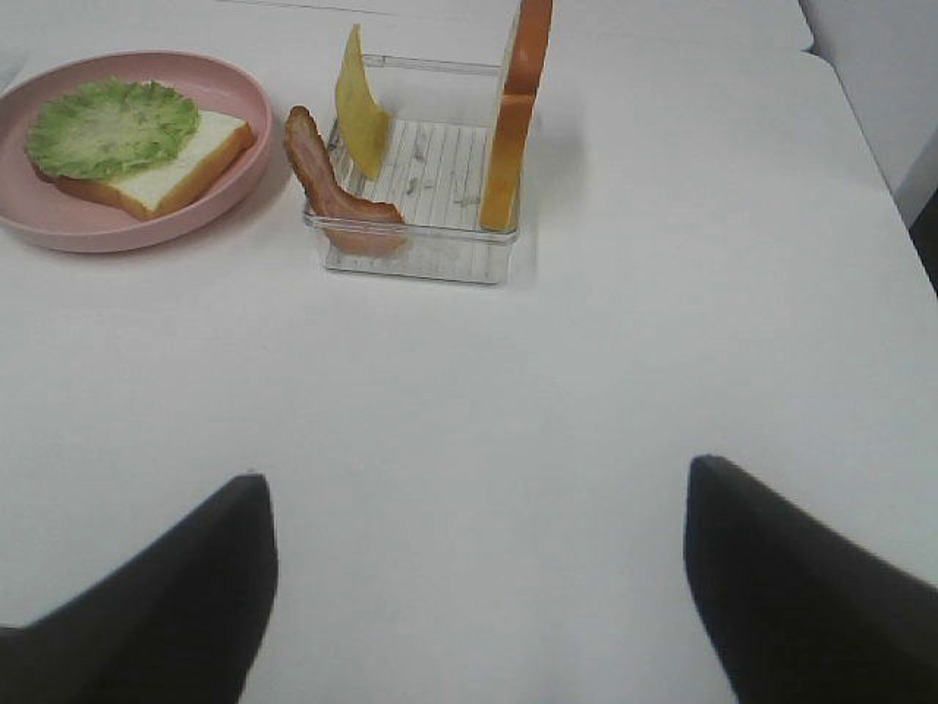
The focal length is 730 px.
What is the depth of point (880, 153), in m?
0.57
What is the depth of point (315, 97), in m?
0.59
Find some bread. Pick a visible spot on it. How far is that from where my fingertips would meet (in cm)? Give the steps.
Where the fingertips would meet: at (471, 516), depth ≈ 12.0 cm
Bread: at (161, 189), depth ≈ 48.0 cm
Forward = object depth - fingertip depth = 48.0 - 12.0 = 36.0 cm
Right of the fingertips ≈ -20.1 cm
Down from the fingertips ≈ -11.9 cm
Total distance = sqrt(forward^2 + right^2 + down^2) = sqrt(36.0^2 + (-20.1)^2 + (-11.9)^2) = 42.9 cm
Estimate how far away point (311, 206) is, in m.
0.45
